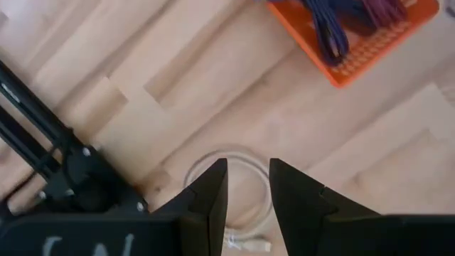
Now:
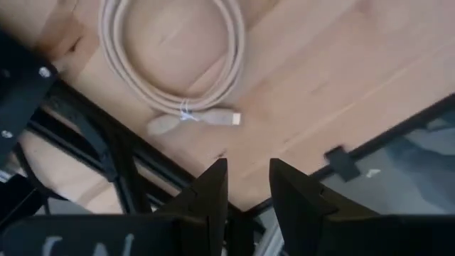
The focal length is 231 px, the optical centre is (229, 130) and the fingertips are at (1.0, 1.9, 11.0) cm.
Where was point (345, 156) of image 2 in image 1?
out of view
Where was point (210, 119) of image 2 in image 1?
[249, 246]
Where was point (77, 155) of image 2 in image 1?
out of view
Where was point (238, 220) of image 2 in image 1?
out of view
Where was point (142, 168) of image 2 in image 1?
out of view
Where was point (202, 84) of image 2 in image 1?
[243, 220]
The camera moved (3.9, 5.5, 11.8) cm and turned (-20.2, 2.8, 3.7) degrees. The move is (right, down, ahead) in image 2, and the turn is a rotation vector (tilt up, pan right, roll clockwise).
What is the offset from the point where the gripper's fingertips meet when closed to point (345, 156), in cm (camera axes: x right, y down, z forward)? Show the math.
Same point in image 1: out of view, so can't triangulate
Depth by eye ~ 28.6 cm
Right of the camera ~ 14.5 cm
Down from the camera ~ 3.3 cm
Offset = (right, down, depth) - fingertips = (14.5, 3.3, 28.6) - (1.0, 1.9, 11.0) = (13.5, 1.4, 17.6) cm
Between the fingers? no
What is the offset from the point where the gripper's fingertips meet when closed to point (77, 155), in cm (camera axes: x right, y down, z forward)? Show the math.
Same point in image 1: out of view, so can't triangulate
Depth by eye ~ 28.0 cm
Right of the camera ~ -18.6 cm
Down from the camera ~ 3.1 cm
Offset = (right, down, depth) - fingertips = (-18.6, 3.1, 28.0) - (1.0, 1.9, 11.0) = (-19.6, 1.2, 17.0) cm
Between the fingers? no
